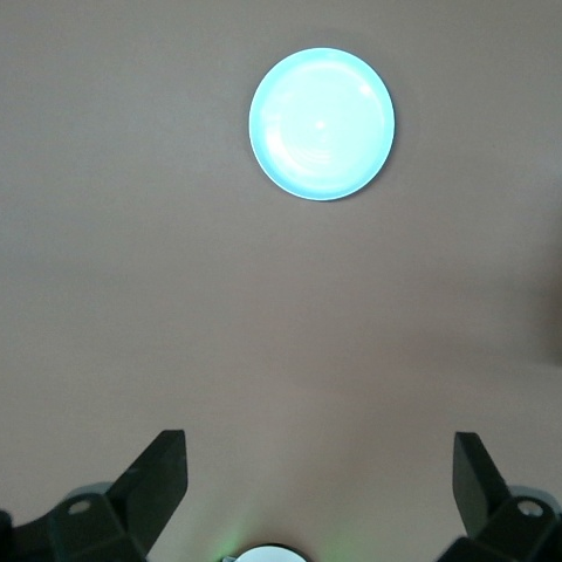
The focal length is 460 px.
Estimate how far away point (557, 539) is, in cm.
9.8
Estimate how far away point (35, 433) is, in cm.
69.8
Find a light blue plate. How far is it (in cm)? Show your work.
Pixel: (322, 108)
Edges: (321, 48), (321, 199)
Apparent size = 199 - 48 = 151 px
Real size: about 18.6 cm
Depth = focal length * real size / apparent size = 460 * 18.6 / 151 = 56.7 cm
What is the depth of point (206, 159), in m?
0.607
